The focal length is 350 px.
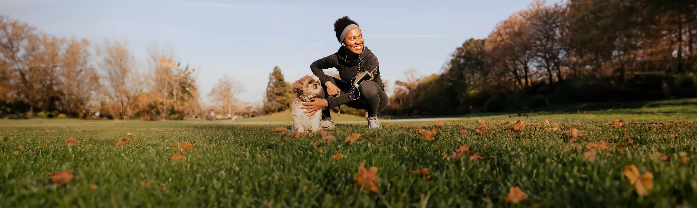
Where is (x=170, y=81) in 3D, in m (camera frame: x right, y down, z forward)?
(-21.61, -2.71, 43.00)

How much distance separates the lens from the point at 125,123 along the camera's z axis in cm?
1969

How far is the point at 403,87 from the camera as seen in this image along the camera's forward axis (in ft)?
169

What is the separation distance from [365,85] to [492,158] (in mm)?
2924

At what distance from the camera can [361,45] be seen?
5.35 m

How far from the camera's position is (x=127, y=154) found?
3.39m

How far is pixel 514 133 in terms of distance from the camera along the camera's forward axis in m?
4.77

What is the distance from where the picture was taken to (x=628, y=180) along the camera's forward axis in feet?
6.14

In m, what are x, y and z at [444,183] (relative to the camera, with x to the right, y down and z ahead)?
(0.56, 0.47, 2.06)

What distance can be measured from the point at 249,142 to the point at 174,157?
1.25 m

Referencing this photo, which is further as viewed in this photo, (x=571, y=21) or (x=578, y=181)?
(x=571, y=21)

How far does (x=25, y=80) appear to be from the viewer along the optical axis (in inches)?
1173

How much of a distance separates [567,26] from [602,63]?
439cm

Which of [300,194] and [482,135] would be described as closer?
[300,194]

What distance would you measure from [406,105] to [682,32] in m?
30.8

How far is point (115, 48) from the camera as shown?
33.3m

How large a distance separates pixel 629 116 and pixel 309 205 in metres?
14.2

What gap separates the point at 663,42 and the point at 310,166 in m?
28.0

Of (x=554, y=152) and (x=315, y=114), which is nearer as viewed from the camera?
(x=554, y=152)

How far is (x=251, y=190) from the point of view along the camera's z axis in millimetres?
2033

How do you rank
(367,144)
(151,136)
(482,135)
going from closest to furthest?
(367,144)
(482,135)
(151,136)

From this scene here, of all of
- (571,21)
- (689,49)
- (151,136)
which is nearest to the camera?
(151,136)

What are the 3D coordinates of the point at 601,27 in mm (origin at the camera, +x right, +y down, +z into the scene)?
(14074, -4264, 19672)
